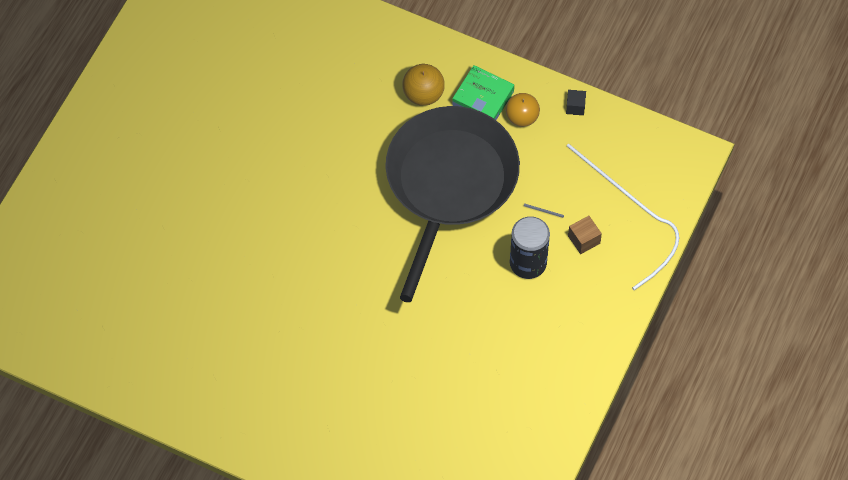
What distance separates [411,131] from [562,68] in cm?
89.6

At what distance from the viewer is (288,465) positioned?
4.120 metres

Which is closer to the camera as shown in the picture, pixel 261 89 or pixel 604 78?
pixel 261 89

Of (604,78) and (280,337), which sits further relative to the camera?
(604,78)

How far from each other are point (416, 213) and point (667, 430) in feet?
2.796

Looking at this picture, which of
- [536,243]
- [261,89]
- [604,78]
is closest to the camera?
[536,243]

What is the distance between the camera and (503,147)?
4.366m

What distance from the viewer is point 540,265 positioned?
423.5 centimetres

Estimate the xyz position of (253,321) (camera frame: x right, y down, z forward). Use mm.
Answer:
(-298, 142, 4239)

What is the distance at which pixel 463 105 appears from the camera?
14.455ft

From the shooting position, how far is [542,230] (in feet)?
13.716

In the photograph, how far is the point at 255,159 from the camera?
14.373 feet

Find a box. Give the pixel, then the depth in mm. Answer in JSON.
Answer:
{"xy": [483, 92], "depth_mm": 4409}

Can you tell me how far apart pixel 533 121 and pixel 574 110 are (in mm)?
82

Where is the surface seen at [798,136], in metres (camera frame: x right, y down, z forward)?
(0.791, -0.219, 5.120)

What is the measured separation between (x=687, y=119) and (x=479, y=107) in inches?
34.38

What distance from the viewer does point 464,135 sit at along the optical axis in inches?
173.13

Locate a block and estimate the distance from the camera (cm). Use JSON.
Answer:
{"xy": [584, 234], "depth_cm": 426.7}

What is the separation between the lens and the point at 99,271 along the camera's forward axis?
428.2 centimetres
